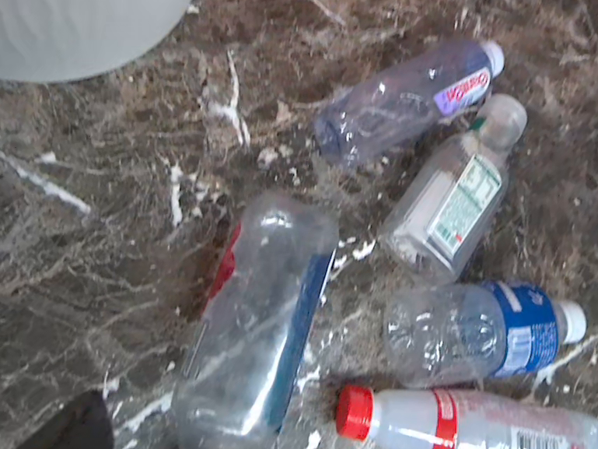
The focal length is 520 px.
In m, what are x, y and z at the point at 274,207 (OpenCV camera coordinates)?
(-0.015, -0.013, 0.352)

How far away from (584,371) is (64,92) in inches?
18.58

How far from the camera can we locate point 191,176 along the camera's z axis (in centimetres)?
38.8

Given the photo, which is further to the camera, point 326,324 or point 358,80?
point 358,80

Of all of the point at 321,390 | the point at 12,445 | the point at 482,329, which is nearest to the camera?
the point at 12,445

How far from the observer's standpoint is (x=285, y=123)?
1.353 feet

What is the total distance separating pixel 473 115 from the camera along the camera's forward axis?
1.530 ft

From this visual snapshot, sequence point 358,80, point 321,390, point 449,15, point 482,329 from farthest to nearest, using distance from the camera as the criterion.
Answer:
1. point 449,15
2. point 358,80
3. point 321,390
4. point 482,329

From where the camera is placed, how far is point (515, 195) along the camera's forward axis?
47.0 cm

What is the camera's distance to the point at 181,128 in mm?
389

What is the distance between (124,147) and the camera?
1.238 feet

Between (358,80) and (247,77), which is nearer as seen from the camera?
(247,77)

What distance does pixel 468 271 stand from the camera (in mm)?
446

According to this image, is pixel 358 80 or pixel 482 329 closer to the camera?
pixel 482 329

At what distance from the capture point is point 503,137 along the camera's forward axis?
0.416 m

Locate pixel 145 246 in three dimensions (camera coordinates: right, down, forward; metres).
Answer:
(-0.100, 0.010, 0.376)

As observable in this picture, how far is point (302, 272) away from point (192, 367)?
0.078m

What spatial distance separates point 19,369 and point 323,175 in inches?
8.78

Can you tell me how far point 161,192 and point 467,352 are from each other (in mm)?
236

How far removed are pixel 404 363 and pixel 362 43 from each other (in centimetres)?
24.4

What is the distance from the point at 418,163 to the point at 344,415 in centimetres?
19.1

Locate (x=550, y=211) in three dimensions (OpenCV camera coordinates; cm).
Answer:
(23.9, -1.2, 47.9)

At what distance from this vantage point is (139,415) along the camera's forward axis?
14.47 inches
